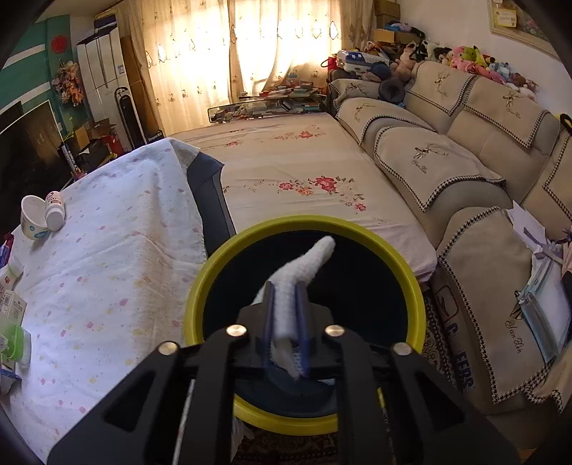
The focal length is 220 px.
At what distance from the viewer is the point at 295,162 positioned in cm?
130.0

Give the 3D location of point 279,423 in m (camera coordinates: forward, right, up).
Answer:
(0.120, -0.003, -0.141)

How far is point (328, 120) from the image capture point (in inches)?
72.01

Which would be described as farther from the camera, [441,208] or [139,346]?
[441,208]

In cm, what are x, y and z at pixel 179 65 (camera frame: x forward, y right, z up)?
(173.8, -119.7, 193.8)

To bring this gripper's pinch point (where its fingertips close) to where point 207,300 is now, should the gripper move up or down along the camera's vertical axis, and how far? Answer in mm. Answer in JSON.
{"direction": "down", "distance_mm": 32}

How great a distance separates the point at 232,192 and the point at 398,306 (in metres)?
1.035

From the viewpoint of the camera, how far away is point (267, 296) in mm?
105

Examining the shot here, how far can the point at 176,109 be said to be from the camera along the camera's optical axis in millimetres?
2119

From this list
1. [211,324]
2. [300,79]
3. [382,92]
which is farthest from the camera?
[300,79]

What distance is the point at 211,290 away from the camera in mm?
219

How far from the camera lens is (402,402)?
44 millimetres

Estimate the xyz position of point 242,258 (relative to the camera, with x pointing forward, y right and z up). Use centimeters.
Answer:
(25.2, -4.9, -2.7)

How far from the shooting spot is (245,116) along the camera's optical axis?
2.066 metres

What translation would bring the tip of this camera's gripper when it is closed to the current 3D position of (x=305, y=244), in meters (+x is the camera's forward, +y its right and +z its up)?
(0.141, 0.025, 0.025)

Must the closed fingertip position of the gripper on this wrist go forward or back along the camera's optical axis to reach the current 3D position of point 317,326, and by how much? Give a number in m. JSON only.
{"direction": "back", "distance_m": 0.046}

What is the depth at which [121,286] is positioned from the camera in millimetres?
158

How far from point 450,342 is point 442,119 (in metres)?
1.384

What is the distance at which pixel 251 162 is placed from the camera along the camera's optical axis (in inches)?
52.63

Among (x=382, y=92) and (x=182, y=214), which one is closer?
(x=182, y=214)

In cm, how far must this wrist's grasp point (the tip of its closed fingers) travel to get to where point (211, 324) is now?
12.2

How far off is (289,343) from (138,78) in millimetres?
2988

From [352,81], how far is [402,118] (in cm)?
69.5

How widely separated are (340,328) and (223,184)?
47.21 inches

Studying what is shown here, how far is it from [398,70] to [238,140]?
1.613 meters

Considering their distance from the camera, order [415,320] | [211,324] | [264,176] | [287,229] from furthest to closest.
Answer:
[264,176], [287,229], [211,324], [415,320]
